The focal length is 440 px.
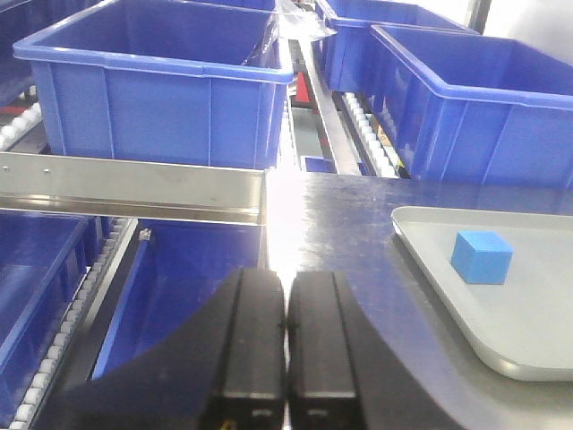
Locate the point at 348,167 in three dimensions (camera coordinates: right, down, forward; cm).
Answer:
(10.4, -4.2, 65.7)

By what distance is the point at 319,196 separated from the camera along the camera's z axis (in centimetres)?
54.2

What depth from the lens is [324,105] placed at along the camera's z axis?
87.4cm

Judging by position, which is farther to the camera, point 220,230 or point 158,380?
point 220,230

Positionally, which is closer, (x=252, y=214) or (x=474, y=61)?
(x=252, y=214)

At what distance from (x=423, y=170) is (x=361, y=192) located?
0.135m

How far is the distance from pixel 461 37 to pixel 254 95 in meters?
0.588

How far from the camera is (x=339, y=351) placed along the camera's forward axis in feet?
0.278

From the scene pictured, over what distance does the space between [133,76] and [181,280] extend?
774mm

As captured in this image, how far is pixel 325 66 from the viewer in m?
1.035

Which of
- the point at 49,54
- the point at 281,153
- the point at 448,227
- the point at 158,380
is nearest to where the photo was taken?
the point at 158,380

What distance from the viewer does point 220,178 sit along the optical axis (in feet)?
2.100

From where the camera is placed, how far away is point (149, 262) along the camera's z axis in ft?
3.624

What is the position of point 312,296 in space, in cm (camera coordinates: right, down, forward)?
(0.8, 2.4, 10.4)

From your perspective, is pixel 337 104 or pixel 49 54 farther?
pixel 337 104

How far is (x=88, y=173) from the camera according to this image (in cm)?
62.5

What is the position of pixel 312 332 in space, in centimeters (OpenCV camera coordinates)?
(0.7, 2.8, 9.0)

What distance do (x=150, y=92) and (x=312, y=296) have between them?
0.520 meters

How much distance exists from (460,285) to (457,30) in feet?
2.664

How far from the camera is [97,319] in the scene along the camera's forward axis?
114.6 cm

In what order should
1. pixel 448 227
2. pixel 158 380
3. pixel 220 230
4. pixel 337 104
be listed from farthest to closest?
pixel 220 230 > pixel 337 104 > pixel 448 227 > pixel 158 380

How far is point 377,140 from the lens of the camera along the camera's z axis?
2.675ft

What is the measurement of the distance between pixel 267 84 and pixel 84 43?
1.124 feet
